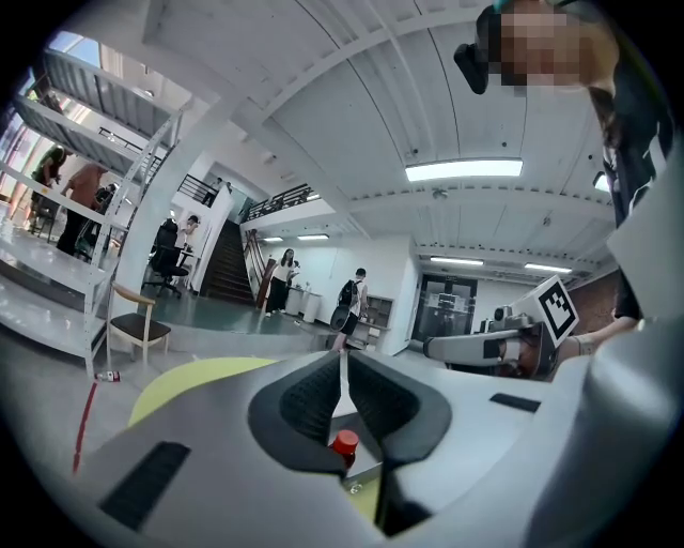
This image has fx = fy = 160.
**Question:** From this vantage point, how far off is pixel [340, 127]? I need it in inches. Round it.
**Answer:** 59 inches

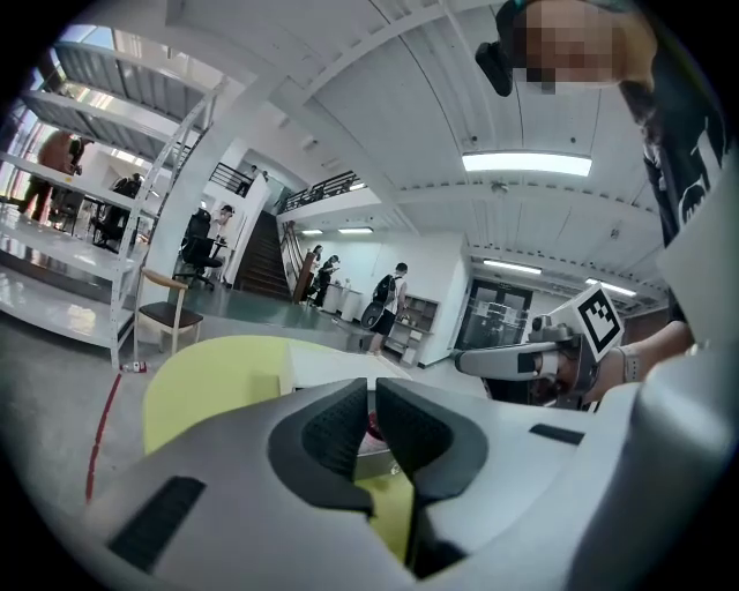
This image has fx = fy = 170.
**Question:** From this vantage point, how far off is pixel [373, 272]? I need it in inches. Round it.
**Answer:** 162 inches

